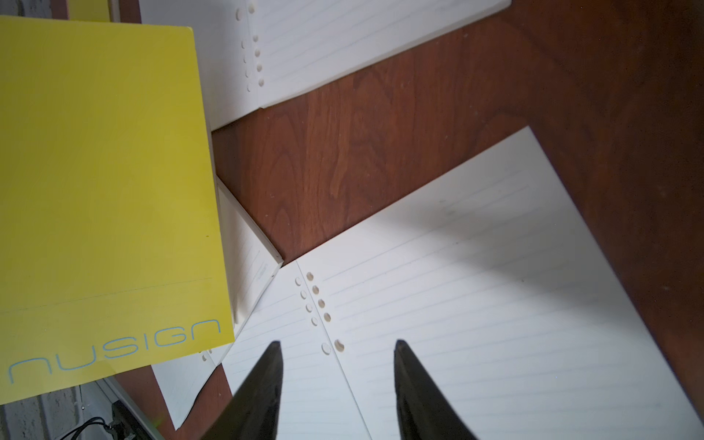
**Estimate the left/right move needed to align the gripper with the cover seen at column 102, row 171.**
Left by 15.7 centimetres

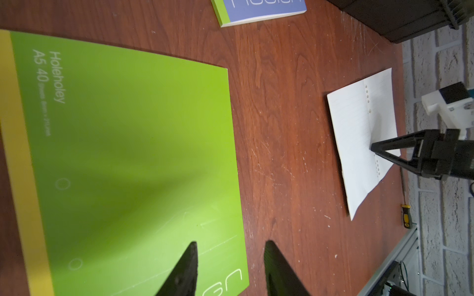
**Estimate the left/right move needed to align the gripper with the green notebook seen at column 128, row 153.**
Left by 7.8 centimetres

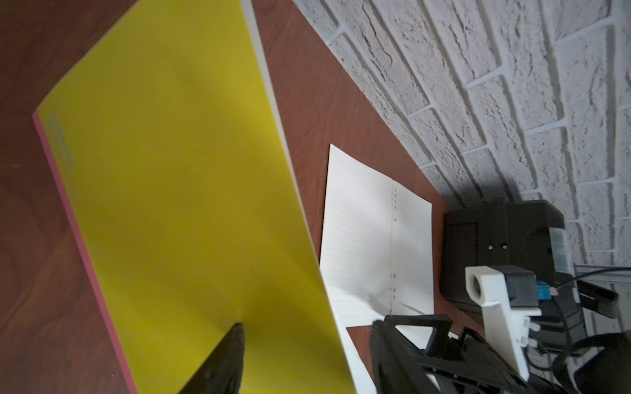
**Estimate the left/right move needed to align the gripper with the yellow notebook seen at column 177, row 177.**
Left by 5.7 centimetres

